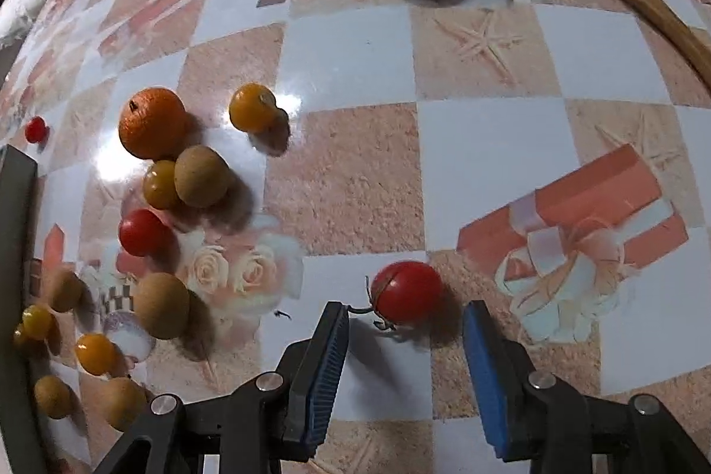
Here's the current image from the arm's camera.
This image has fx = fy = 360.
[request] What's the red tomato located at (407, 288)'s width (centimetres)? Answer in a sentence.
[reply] Edge to edge, the red tomato located at (407, 288) spans 2.3 cm.
